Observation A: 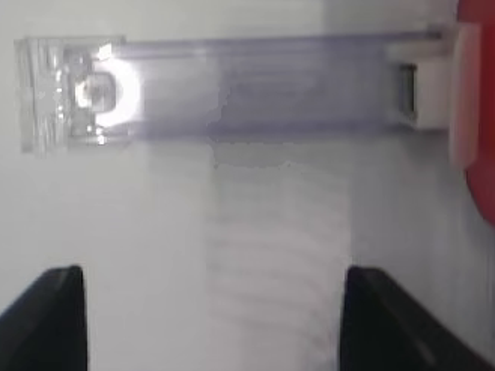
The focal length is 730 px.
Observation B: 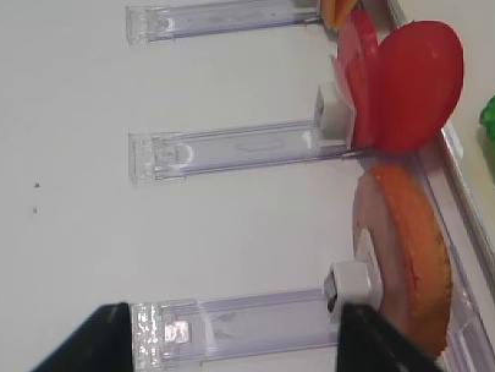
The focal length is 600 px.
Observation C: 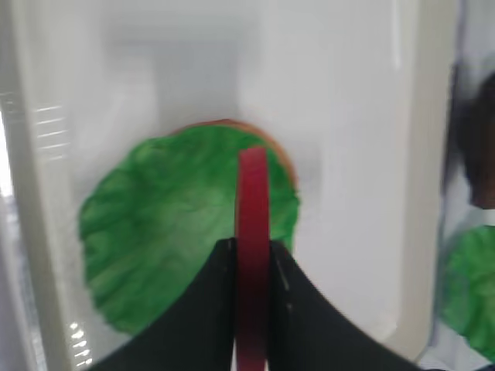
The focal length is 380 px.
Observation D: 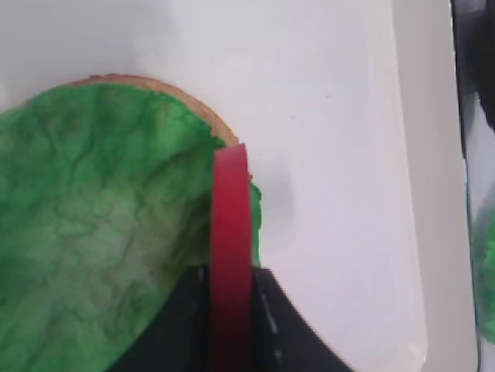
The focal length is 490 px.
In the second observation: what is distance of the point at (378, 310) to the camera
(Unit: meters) 0.286 m
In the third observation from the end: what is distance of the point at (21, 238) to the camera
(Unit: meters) 0.369 m
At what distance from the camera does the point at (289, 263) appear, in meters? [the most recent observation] 0.215 m
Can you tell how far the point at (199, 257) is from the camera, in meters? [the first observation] 0.271 m
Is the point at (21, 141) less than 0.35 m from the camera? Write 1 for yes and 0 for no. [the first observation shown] 1
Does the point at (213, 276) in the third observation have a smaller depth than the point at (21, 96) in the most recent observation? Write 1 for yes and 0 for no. 1
